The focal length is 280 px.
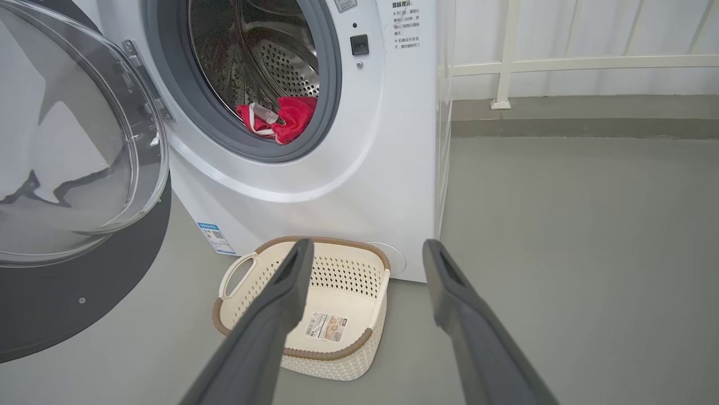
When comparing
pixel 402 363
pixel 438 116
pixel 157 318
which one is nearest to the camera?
pixel 438 116

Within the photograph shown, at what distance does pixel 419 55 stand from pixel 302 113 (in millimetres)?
286

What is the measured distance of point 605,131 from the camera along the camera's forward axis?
38.81 inches

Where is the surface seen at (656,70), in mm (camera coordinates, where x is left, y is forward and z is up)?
(-1189, 1023, 618)

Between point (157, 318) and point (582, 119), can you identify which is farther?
point (582, 119)

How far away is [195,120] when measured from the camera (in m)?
0.523

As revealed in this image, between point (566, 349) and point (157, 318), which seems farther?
point (157, 318)

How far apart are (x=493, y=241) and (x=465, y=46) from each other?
3.017 ft

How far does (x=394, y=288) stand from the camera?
0.634m

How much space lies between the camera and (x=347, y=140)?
0.449 meters

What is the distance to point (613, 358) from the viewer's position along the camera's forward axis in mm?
451

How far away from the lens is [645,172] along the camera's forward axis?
80.5 cm

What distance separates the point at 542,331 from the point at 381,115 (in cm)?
48.7

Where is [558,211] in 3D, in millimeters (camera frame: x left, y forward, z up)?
(-544, 742, 36)

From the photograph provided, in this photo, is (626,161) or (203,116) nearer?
(203,116)

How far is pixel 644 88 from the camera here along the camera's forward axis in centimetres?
107.7

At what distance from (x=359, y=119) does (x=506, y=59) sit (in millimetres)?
1040

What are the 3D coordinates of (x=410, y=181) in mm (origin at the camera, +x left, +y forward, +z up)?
(-84, 444, 70)

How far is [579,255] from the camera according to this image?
2.042ft

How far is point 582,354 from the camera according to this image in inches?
18.35

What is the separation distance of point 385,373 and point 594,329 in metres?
0.394

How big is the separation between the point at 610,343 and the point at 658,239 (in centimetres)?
34.4

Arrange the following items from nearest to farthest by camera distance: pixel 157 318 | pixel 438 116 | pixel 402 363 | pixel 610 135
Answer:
pixel 438 116 → pixel 402 363 → pixel 157 318 → pixel 610 135
